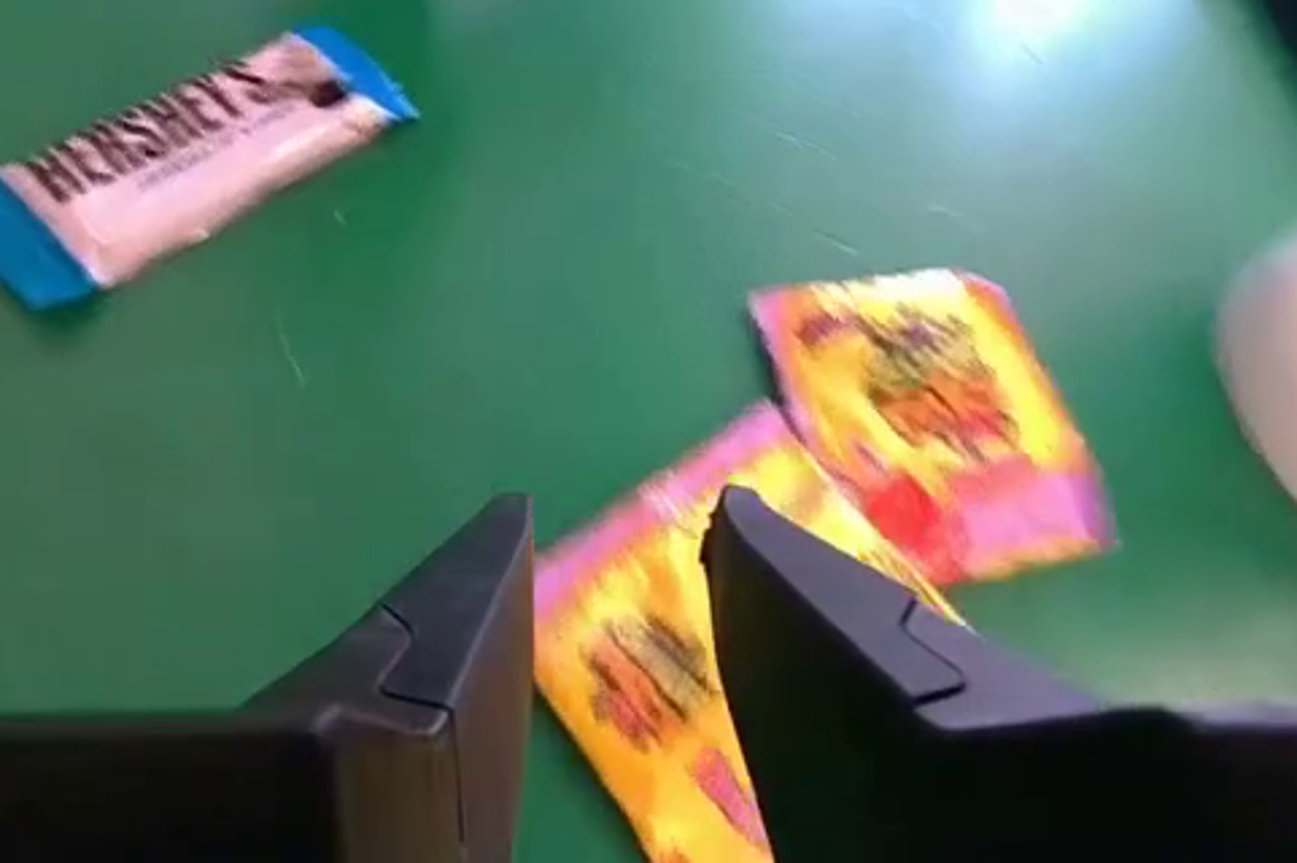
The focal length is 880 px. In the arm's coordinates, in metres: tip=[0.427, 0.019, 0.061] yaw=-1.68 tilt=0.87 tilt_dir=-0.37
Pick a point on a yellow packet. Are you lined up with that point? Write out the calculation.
Yellow packet: pixel (656, 648)
Going straight down, the gripper lands at: (507, 631)
Gap right in the picture: about 0.027 m
Gap up in the picture: about -0.002 m
Picture right, in the arm's axes = (cos(yaw), sin(yaw)) = (cos(-1.68), sin(-1.68)) = (-0.109, -0.994)
Picture up, in the arm's axes = (-sin(yaw), cos(yaw)) = (0.994, -0.109)
Move = gap right * picture right + gap up * picture up = 0.027 * (-0.109, -0.994) + (-0.002) * (0.994, -0.109) = (-0.005, -0.027) m
Goal = tip + move = (0.427, 0.019) + (-0.005, -0.027) = (0.422, -0.008) m
Distance to move = sqrt((-0.005)^2 + (-0.027)^2) = 0.027 m
Lined up (within 0.02 m)? 0.027 >= 0.02, so no
